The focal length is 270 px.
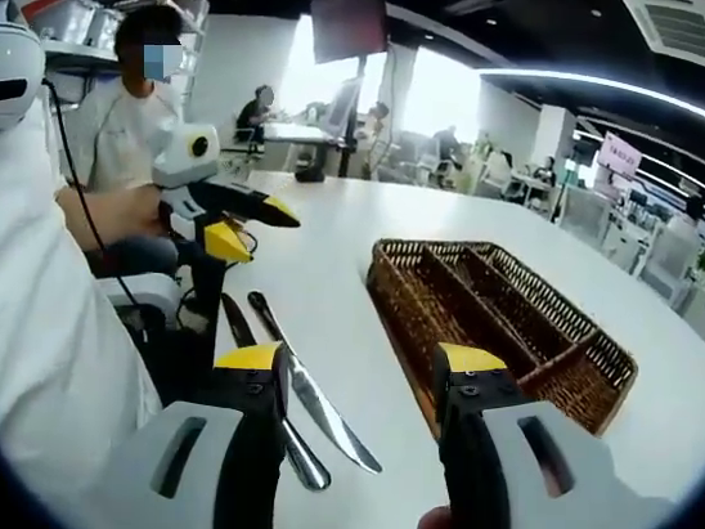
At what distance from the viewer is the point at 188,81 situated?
259.6cm

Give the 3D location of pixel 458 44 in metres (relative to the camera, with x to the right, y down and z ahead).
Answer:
(1.732, -3.462, 3.071)

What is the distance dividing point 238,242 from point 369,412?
0.174 metres

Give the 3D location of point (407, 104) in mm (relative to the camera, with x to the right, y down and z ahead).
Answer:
(844, -2410, 3598)

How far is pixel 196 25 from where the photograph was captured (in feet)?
6.372

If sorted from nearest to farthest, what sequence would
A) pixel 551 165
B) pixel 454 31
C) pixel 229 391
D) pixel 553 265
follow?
pixel 229 391
pixel 553 265
pixel 454 31
pixel 551 165

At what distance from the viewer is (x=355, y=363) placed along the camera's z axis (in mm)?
245

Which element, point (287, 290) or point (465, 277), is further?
point (465, 277)

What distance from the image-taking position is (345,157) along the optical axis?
3.293ft

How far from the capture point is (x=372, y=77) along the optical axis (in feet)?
10.778

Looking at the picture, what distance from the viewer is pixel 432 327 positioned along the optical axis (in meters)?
0.235

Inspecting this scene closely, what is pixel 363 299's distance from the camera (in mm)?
332

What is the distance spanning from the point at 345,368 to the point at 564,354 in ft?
0.742

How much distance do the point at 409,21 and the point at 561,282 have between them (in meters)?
4.132

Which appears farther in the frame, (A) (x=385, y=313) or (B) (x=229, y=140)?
(B) (x=229, y=140)

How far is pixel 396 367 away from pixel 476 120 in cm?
501.2

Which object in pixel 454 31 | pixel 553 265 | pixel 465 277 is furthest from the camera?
pixel 454 31

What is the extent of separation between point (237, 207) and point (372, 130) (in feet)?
8.984

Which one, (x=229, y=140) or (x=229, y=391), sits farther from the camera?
(x=229, y=140)

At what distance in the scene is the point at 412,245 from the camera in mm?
386

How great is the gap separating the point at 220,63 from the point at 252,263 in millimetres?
4068

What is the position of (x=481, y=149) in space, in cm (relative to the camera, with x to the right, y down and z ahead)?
(176.9, -151.4, 318.2)

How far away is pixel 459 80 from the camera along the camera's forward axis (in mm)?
3565
